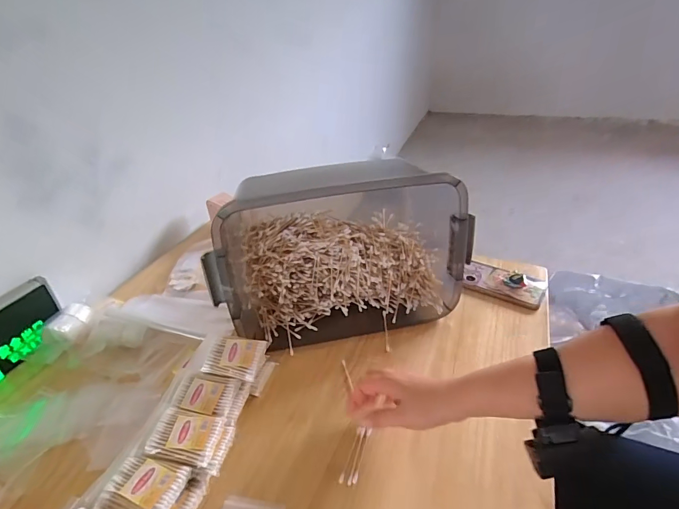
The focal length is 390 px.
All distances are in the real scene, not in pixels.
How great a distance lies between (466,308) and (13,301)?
73.7cm

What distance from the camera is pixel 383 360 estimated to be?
1.964 ft

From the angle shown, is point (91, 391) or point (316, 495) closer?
point (316, 495)

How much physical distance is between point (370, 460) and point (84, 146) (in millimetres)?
678

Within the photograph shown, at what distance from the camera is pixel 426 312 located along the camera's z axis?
65.5 cm

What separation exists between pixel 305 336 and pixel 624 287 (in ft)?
3.29

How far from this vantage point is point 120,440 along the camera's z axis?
0.51m

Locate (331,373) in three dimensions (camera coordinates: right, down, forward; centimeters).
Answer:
(-1.2, 17.9, 59.0)

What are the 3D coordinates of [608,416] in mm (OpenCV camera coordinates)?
(241, 145, 351)

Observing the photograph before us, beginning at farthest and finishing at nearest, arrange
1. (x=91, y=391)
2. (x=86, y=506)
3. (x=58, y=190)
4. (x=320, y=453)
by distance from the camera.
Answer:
(x=58, y=190), (x=91, y=391), (x=320, y=453), (x=86, y=506)

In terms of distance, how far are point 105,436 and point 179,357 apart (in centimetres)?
13.1

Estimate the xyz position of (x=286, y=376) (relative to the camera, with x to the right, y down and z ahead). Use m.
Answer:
(-0.078, 0.181, 0.580)

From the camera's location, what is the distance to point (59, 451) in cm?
49.7

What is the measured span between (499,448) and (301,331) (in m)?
0.32

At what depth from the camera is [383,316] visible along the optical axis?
657mm

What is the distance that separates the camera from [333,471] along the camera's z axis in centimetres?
46.5

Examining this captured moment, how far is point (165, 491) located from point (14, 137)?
1.940 ft

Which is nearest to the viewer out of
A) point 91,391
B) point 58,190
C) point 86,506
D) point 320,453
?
point 86,506

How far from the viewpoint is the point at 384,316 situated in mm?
656

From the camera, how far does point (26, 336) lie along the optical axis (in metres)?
0.64

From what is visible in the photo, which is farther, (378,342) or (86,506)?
(378,342)

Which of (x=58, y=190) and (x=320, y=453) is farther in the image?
(x=58, y=190)

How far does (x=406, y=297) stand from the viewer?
66.0 centimetres
